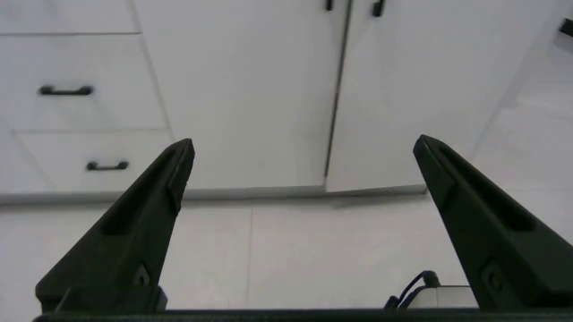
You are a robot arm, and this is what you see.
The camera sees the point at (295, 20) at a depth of 0.533 metres.
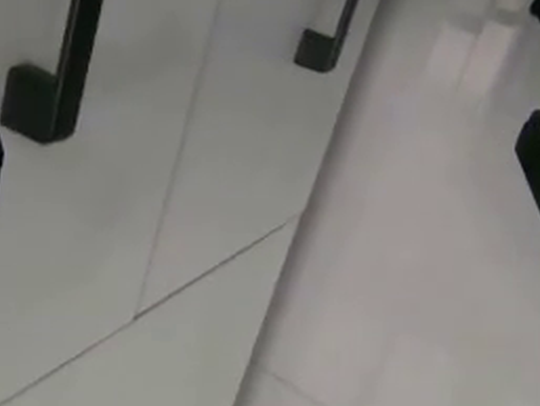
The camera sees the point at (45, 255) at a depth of 0.255 metres.
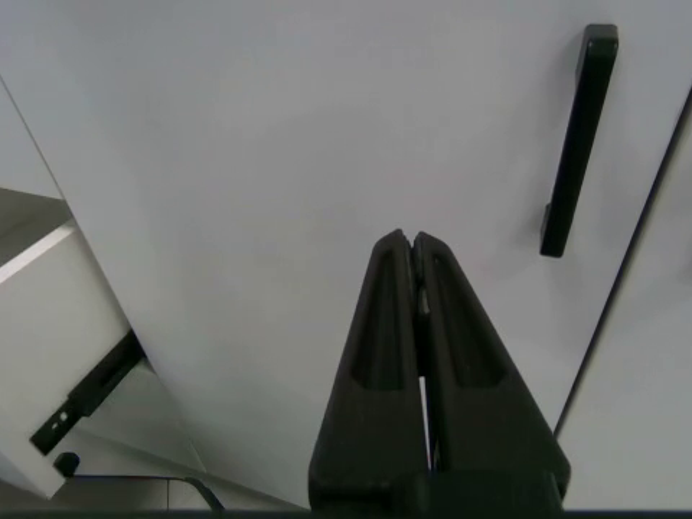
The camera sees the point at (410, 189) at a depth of 0.232 metres.
